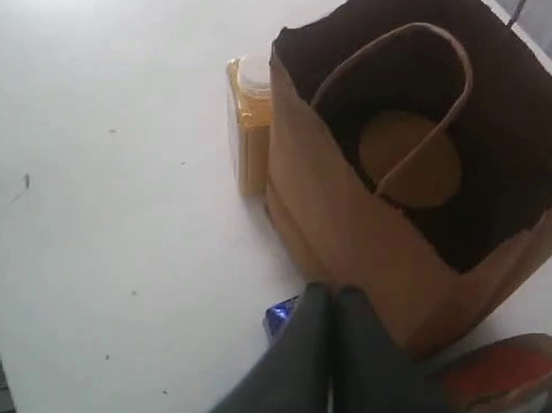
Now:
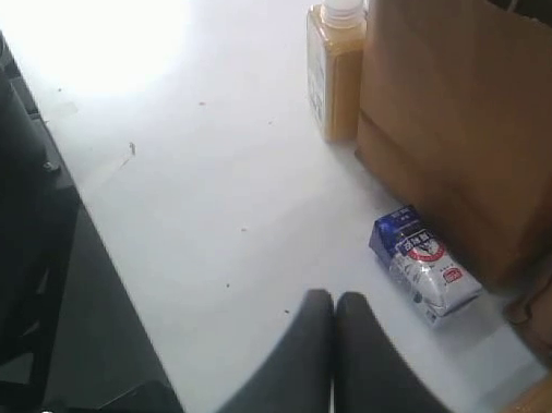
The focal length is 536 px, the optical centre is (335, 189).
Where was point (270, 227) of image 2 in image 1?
[163, 291]
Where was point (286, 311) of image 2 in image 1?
[164, 391]
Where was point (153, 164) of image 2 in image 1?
[47, 202]
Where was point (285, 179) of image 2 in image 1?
[189, 234]
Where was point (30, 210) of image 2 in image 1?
out of view
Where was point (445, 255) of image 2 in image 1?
hidden
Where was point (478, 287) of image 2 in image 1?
hidden
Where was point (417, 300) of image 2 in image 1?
hidden
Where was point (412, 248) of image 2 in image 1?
hidden
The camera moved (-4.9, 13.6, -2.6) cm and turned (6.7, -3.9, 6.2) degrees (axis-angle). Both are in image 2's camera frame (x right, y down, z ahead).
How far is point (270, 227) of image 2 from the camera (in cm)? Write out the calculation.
Match in image 1: (163, 291)
Lens distortion: small
Without the rotation = (163, 291) rotated by (-6.7, 3.9, -6.2) degrees = (213, 372)
Disparity in y = 372 - 227 = 145 px
Pixels from centre = 372 - 189 = 183 px
Depth = (focal length × move down - pixels from centre × move ahead) / disparity = (536 × 13.6 - 183 × (-2.6)) / 145 = (7289.6 - (-475.8)) / 145 = 7765.4 / 145 = 53.6 cm
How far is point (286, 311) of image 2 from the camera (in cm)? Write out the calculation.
Match in image 1: (164, 391)
Lens distortion: small
Without the rotation = (164, 391) rotated by (-6.7, 3.9, -6.2) degrees = (222, 478)
Disparity in y = 478 - 311 = 167 px
Pixels from centre = 478 - 189 = 289 px
Depth = (focal length × move down - pixels from centre × move ahead) / disparity = (536 × 13.6 - 289 × (-2.6)) / 167 = (7289.6 - (-751.4)) / 167 = 8041 / 167 = 48.1 cm
